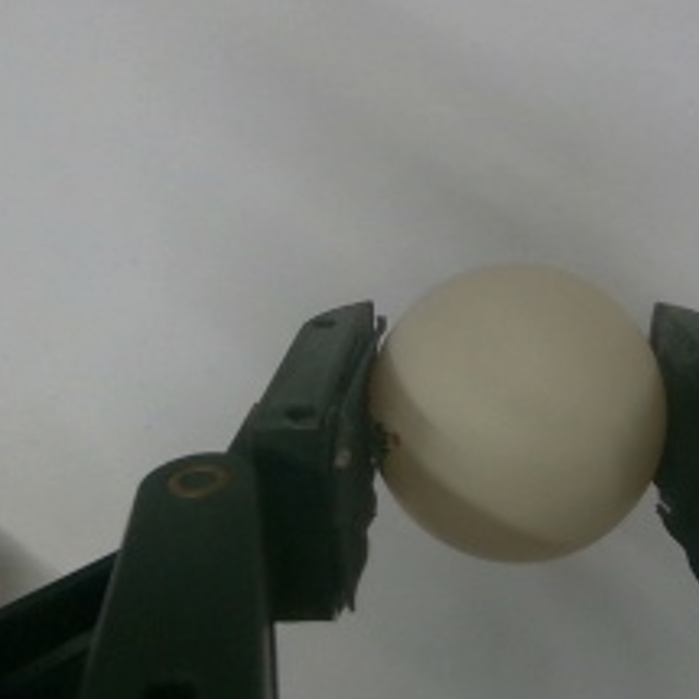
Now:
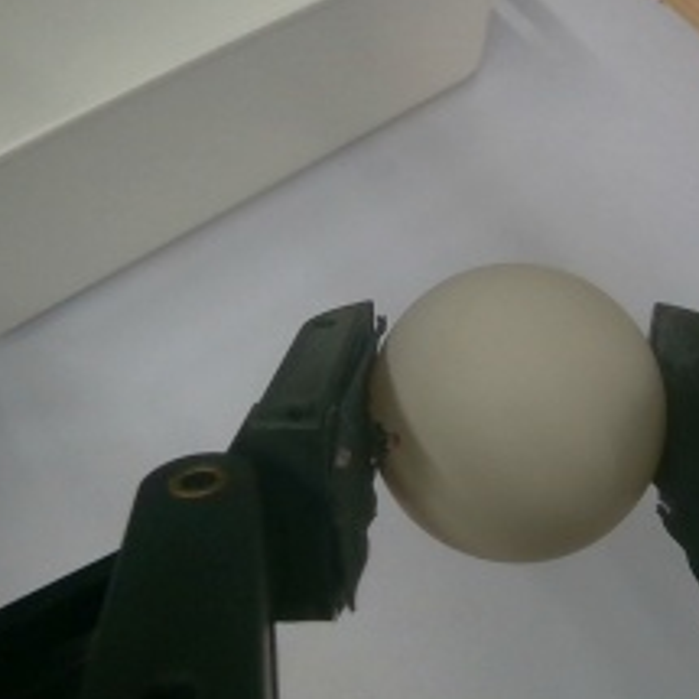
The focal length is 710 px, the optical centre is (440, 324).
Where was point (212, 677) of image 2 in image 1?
on the gripper
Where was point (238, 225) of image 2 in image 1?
out of view
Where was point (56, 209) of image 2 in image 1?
out of view
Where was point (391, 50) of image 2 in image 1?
out of view
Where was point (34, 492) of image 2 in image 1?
out of view
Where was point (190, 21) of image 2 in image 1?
out of view
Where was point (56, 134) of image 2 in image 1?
out of view
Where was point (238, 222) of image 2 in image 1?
out of view
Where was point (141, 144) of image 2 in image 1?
out of view
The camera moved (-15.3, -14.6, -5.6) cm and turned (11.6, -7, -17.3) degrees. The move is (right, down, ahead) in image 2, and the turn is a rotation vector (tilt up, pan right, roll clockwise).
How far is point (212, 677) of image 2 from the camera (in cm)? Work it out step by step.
Same point in image 1: it moves with the camera, so can't triangulate
Depth by eye ~ 4.8 cm
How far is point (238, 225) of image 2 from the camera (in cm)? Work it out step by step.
Same point in image 1: out of view, so can't triangulate
Depth by eye ~ 31.2 cm
